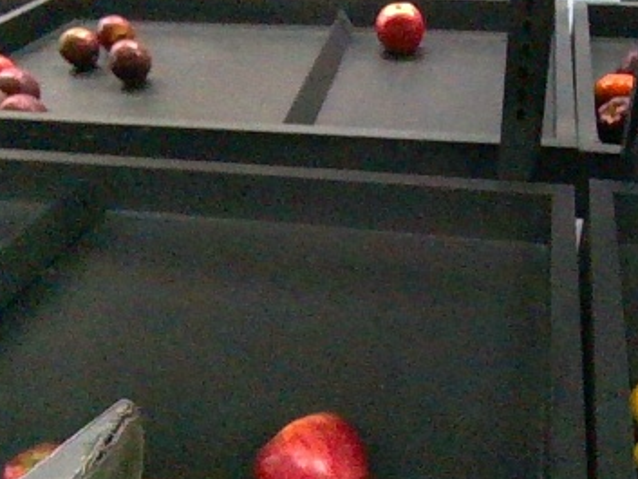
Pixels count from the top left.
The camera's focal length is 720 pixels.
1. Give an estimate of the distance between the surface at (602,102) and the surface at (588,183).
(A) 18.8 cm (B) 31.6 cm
(B)
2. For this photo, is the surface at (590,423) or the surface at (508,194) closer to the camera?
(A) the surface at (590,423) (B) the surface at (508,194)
(A)
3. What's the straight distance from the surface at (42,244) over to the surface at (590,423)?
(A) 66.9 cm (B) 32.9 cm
(A)
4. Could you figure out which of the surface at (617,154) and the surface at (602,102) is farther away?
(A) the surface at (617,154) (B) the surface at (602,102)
(B)
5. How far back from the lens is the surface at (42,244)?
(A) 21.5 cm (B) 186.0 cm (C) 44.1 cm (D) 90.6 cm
(D)
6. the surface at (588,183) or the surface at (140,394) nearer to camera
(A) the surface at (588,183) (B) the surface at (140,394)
(B)
